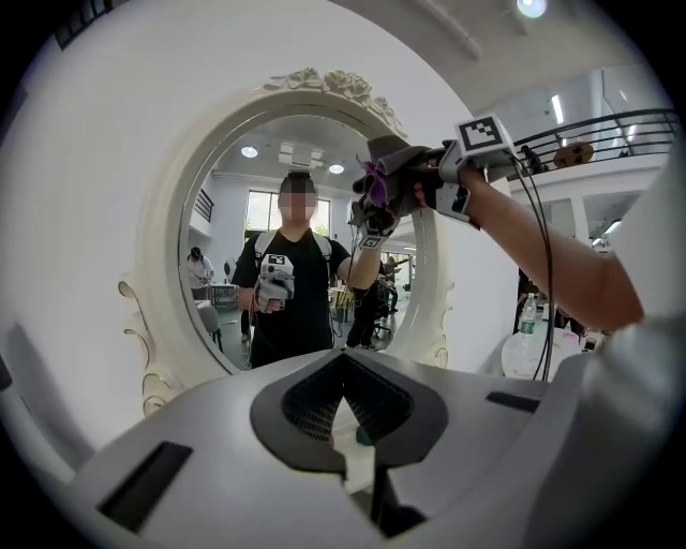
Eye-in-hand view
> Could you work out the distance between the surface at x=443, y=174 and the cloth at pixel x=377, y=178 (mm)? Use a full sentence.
The distance from the surface at x=443, y=174 to the cloth at pixel x=377, y=178 is 122 mm.
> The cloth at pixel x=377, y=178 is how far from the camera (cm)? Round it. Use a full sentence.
The distance between the lens and the cloth at pixel x=377, y=178 is 28 cm.
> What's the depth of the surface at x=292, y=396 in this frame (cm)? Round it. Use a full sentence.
Along the camera's viewing axis, the surface at x=292, y=396 is 6 cm out.
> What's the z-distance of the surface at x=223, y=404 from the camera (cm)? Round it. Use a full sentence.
Relative to the camera, the surface at x=223, y=404 sits at a depth of 5 cm.
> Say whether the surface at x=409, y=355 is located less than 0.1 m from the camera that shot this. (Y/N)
N
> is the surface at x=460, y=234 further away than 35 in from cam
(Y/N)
N
